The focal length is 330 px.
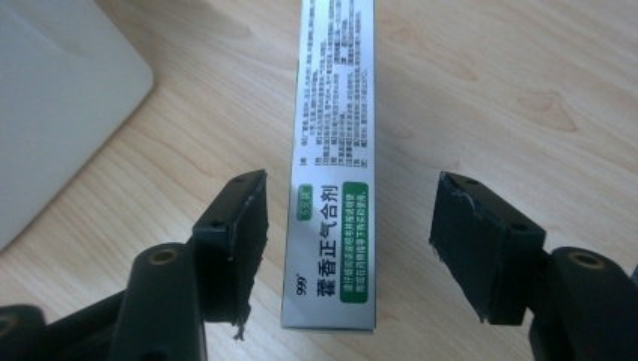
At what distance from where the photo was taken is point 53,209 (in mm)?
204

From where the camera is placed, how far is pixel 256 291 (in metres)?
0.185

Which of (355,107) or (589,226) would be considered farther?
(589,226)

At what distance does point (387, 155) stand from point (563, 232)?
0.109 m

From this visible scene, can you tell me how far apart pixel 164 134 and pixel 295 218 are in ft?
0.498

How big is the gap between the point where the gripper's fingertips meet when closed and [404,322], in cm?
10.3

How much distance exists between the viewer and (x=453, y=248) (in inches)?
3.56

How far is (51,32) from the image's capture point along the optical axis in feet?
0.475

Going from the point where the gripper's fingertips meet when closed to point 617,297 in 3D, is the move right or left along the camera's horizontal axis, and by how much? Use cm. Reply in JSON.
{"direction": "right", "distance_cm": 4.2}

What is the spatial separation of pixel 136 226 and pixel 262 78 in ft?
0.405

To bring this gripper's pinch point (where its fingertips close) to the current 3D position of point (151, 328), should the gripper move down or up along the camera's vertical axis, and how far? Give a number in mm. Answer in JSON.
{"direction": "down", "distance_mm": 16}

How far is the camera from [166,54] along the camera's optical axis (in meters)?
0.229

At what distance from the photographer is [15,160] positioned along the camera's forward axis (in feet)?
0.545

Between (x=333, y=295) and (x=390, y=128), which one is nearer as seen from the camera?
(x=333, y=295)

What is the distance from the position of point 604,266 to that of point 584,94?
197mm

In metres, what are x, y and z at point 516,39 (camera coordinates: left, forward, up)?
(-0.134, 0.219, 0.095)

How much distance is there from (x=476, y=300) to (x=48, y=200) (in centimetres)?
23.7

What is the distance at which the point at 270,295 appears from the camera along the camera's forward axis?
0.605ft

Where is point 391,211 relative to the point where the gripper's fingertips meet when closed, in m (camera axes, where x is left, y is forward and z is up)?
(-0.035, 0.081, -0.012)

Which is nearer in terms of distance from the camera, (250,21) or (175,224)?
(175,224)

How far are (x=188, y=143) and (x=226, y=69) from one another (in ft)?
0.188

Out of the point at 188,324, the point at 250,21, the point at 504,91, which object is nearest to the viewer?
the point at 188,324

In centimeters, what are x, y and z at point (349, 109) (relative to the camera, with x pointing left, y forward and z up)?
(-1.0, 10.9, 2.4)

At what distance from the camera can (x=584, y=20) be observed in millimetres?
220

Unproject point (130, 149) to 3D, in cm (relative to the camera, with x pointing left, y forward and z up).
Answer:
(12.3, 21.2, 2.0)

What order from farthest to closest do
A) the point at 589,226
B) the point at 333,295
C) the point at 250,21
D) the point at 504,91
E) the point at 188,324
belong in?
the point at 250,21 > the point at 504,91 > the point at 589,226 > the point at 333,295 > the point at 188,324

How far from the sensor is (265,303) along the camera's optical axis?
184mm
